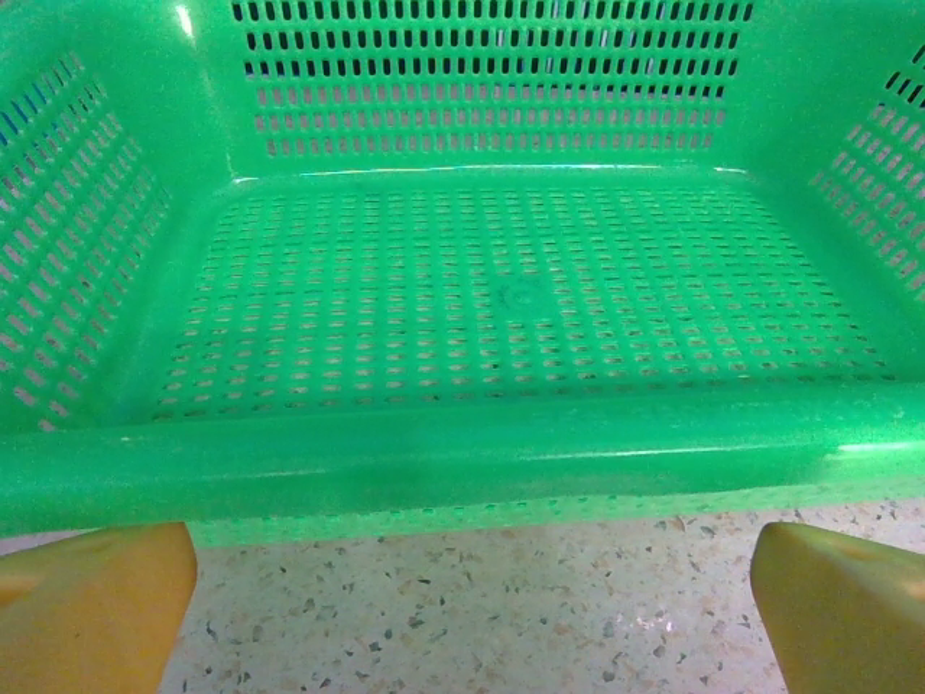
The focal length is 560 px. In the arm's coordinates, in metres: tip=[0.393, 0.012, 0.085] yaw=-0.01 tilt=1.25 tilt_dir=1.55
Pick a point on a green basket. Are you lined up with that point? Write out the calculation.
Green basket: at (357, 266)
Where the gripper would land if lowered vertically: (458, 675)
Gap right in the picture ≈ -0.048 m
Gap up in the picture ≈ 0.159 m
Picture right, in the arm's axes = (cos(yaw), sin(yaw)) = (cos(-0.01), sin(-0.01)) = (1.000, -0.010)
Picture up, in the arm's axes = (-sin(yaw), cos(yaw)) = (0.010, 1.000)
Move = gap right · picture right + gap up · picture up = -0.048 · (1.000, -0.010) + 0.159 · (0.010, 1.000) = (-0.046, 0.159) m
Goal = tip + move = (0.393, 0.012) + (-0.046, 0.159) = (0.347, 0.171) m
Distance to move = √((-0.046)² + 0.159²) = 0.166 m
Lined up (within 0.02 m)? 0.166 ≥ 0.02, so no
